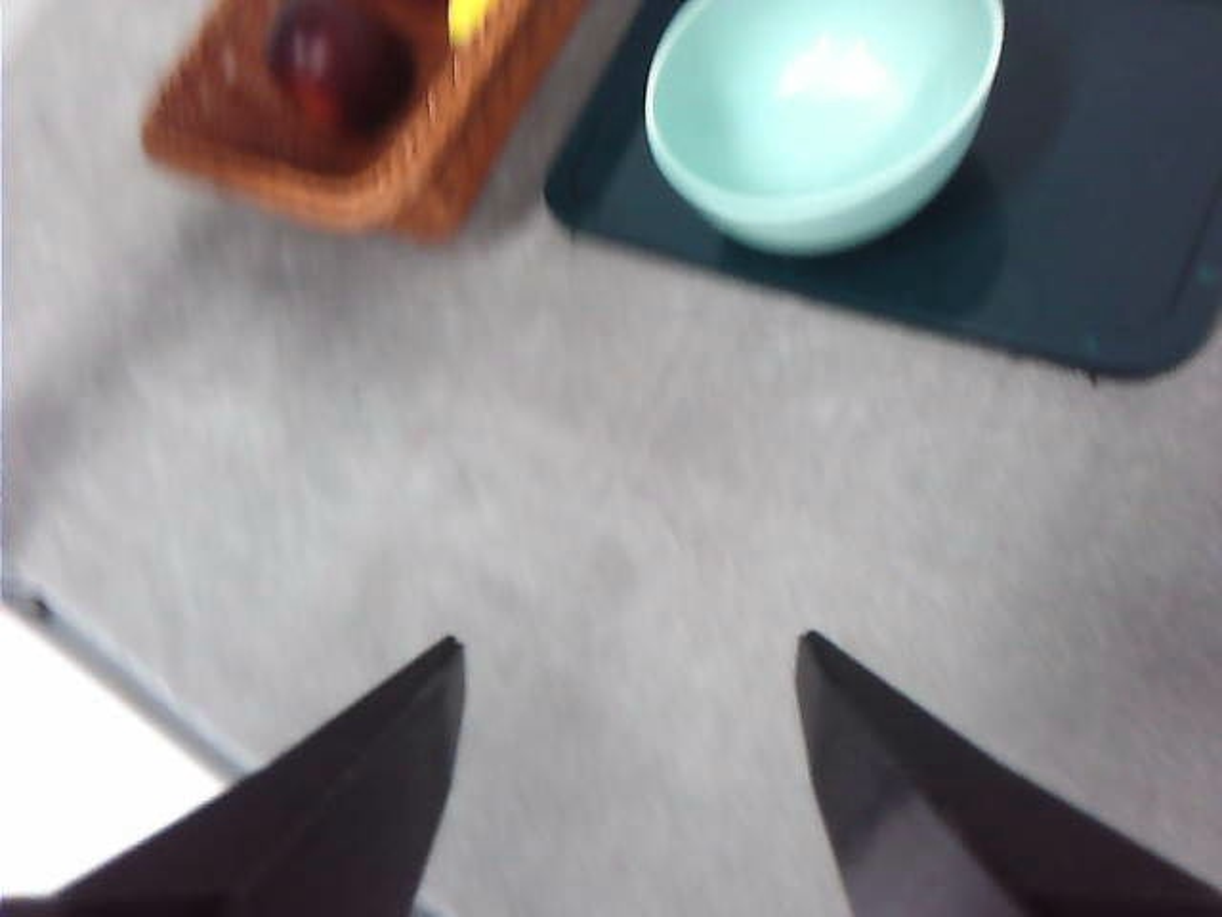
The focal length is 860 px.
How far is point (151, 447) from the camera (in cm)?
44.0
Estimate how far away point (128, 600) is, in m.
0.408
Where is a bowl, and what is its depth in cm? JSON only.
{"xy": [821, 115], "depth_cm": 35.3}
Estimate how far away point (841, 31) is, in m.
0.348
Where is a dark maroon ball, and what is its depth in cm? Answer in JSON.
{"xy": [335, 54], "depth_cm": 41.0}
